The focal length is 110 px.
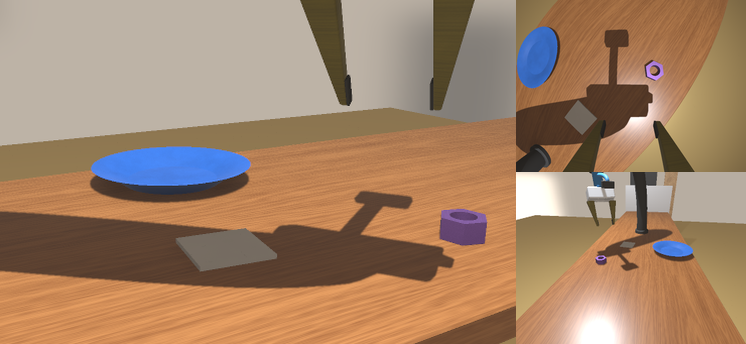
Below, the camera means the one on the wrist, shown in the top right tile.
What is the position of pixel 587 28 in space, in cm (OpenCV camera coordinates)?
(-11.7, -15.3, 26.5)

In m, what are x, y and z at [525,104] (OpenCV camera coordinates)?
(-0.346, 0.061, 0.263)

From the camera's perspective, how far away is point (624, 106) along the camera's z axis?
0.27 metres

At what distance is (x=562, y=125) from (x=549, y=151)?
0.13 m

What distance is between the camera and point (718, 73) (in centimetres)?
112.0

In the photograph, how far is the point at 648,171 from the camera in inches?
44.02

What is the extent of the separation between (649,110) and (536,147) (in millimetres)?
383

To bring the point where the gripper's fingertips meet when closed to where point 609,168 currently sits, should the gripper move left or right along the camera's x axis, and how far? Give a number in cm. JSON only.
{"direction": "left", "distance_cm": 6.2}

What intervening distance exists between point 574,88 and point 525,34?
5.829 ft

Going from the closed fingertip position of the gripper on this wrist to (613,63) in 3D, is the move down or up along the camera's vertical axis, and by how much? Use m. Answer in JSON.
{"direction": "up", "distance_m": 0.103}

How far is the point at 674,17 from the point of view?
10.62 inches

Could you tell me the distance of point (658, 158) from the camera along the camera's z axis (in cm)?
111.7

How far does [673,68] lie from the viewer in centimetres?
27.2

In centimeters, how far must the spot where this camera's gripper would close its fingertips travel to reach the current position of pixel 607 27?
24.0

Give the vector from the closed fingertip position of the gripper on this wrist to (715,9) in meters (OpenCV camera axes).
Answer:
(0.310, -0.329, 0.130)

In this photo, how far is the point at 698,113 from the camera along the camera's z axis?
112.0 centimetres

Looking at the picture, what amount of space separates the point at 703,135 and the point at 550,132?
4.961 ft

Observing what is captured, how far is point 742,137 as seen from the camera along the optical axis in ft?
3.79

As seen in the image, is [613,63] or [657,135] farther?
[613,63]

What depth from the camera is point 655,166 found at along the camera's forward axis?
1119mm

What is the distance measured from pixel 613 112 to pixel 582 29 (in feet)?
0.77

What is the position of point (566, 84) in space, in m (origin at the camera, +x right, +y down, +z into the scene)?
(-0.167, -0.003, 0.266)

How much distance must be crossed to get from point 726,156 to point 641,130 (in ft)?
6.74

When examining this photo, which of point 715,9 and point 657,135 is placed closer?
point 657,135
